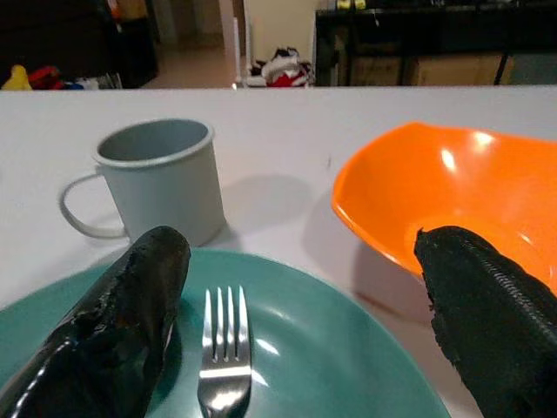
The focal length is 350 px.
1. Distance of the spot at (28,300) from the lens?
7.0 inches
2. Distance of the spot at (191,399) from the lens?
6.2 inches
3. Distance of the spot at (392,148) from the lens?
10.7 inches
